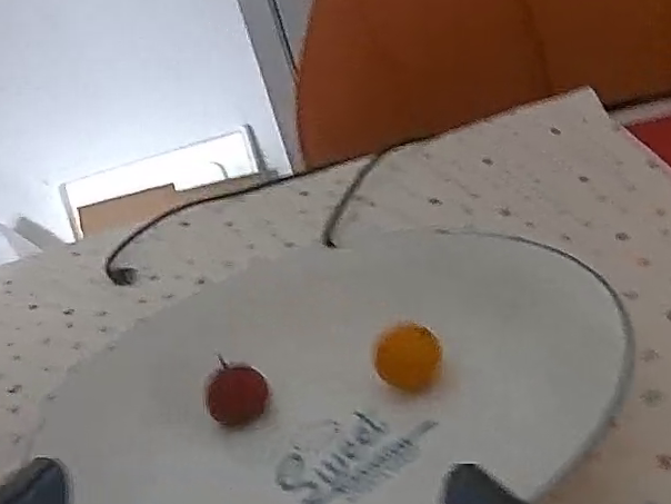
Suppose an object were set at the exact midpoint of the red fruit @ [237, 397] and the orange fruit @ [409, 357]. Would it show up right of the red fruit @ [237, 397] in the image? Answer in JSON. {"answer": "yes"}
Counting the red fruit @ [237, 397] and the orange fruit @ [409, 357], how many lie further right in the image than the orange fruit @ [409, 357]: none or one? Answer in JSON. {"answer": "none"}
